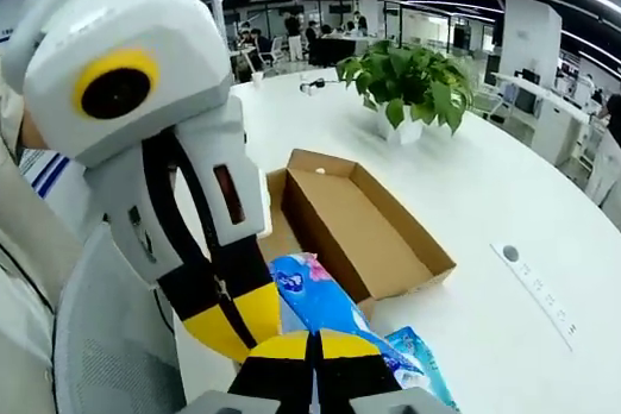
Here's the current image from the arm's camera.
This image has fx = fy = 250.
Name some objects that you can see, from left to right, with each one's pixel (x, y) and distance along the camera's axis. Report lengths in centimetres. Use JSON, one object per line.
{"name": "brown cardboard box", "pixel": [328, 207], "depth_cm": 38.5}
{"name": "green potted plant", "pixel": [412, 88], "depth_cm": 51.4}

